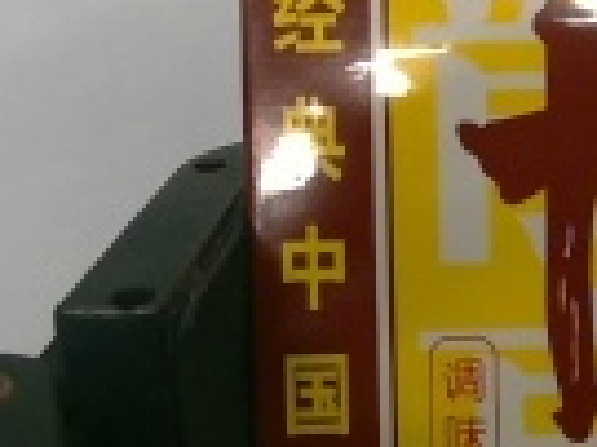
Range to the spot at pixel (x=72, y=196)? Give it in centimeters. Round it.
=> 19
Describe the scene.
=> A glossy package with a dark red strip and a yellow face fills the right side, printed with Chinese characters and catching bright glare. Behind it on the left is a dark, blocky object with two round holes on its top edge. The background is plain light grey.
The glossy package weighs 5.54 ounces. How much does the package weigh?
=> 5.54 ounces
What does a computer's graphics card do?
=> It processes and produces the images shown on the screen.
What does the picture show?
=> A close-up of a shiny red and yellow package with Chinese text, next to a dark block-like object against a pale background.
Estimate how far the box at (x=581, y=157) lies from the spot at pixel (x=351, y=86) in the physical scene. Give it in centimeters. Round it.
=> 2
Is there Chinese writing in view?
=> Yes, there is.
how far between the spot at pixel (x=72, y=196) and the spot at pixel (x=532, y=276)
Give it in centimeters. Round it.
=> 12
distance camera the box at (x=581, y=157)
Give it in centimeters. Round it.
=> 8
